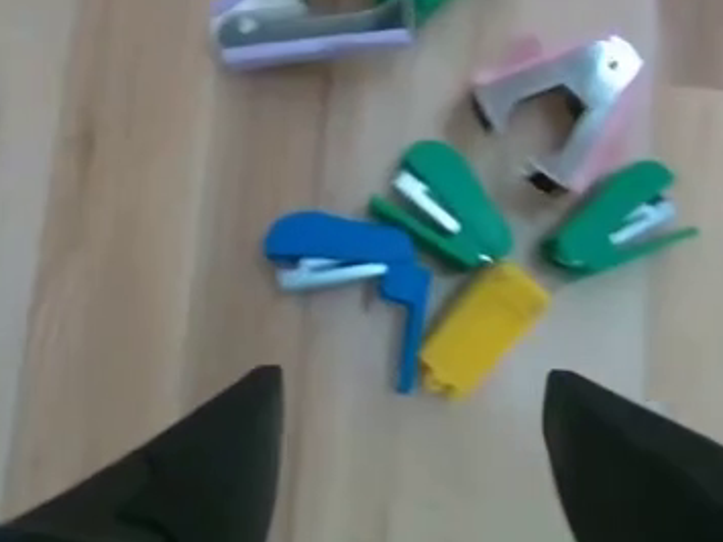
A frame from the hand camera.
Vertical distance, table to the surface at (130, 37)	0.00 m.
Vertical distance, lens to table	0.19 m.
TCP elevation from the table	0.08 m.
